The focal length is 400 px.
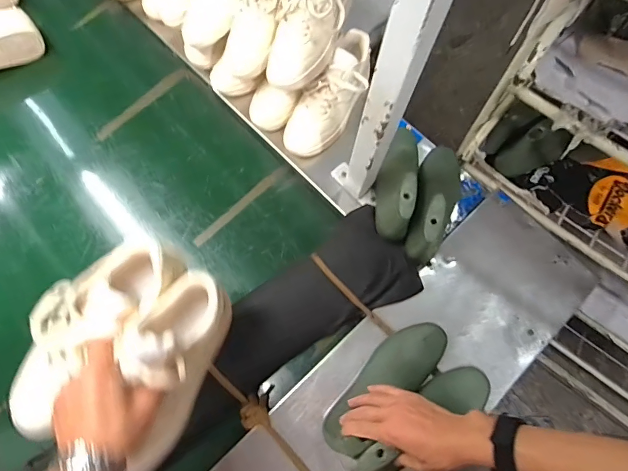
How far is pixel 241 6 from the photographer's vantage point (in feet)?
2.310

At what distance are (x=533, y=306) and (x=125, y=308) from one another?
0.647 m

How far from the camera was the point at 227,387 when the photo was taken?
0.639 metres

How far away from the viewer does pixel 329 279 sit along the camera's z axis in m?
0.685

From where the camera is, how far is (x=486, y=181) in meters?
0.786

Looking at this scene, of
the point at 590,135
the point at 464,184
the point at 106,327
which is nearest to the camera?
the point at 106,327

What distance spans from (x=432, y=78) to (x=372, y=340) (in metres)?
1.517

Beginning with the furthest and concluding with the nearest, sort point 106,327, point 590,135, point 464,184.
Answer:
point 464,184 → point 590,135 → point 106,327

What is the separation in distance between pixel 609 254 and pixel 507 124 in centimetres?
31.7

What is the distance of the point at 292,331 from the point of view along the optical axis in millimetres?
641

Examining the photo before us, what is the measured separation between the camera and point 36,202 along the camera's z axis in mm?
798

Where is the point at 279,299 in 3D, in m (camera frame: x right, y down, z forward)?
(-0.057, 0.104, 0.641)

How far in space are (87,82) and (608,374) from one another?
5.096 ft

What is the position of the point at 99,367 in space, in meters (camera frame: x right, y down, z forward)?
(-0.203, 0.125, 0.370)

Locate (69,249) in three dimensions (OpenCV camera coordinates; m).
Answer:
(-0.488, 0.027, 0.776)

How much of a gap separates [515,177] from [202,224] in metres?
0.644

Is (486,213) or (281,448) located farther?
(486,213)

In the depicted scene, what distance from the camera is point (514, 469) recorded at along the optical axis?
433mm

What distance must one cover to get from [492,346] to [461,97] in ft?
4.460

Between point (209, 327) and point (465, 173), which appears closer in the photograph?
point (209, 327)

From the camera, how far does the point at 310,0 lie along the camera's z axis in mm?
662

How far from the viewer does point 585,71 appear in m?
0.668

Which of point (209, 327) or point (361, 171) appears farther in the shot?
point (361, 171)
